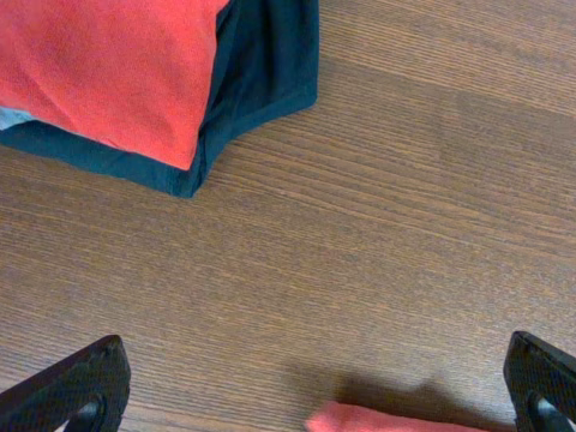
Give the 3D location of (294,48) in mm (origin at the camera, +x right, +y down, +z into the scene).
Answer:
(5, -109, 254)

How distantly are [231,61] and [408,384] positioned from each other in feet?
0.769

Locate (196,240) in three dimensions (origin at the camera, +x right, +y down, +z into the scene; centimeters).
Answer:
(-5.9, 1.6, 25.8)

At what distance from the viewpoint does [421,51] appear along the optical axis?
27.1cm

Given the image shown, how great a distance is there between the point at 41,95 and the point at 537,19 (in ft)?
1.047

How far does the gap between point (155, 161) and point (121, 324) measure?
105mm

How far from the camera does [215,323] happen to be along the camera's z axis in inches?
9.86

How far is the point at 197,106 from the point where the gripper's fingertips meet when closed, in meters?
0.128

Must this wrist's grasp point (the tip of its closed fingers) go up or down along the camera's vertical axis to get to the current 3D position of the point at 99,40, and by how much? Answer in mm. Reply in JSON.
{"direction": "up", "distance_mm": 106}

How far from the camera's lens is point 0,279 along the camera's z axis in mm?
258

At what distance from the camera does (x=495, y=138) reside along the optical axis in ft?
0.856

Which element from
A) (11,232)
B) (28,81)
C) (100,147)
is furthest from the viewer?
(11,232)

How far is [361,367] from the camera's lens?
0.799ft

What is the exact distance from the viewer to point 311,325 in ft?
0.814

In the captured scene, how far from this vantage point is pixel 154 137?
18.1 cm

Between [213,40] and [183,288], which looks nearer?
[213,40]

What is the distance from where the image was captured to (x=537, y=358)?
0.078 m

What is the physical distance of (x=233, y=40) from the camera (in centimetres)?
25.1

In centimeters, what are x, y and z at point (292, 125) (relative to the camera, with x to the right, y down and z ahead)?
(0.3, -6.2, 26.6)

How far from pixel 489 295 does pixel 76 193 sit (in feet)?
0.915

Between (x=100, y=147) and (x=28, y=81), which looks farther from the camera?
(x=100, y=147)

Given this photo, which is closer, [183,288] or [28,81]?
[28,81]

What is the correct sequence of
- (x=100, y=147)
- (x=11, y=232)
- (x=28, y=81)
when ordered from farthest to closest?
(x=11, y=232) → (x=100, y=147) → (x=28, y=81)

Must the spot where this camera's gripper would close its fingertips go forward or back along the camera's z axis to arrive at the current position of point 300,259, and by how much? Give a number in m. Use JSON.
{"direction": "forward", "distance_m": 0.159}

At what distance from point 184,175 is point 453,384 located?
21.3 cm

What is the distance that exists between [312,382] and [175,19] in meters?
0.210

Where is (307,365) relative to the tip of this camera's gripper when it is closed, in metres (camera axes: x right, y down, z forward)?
(0.006, 0.060, 0.150)
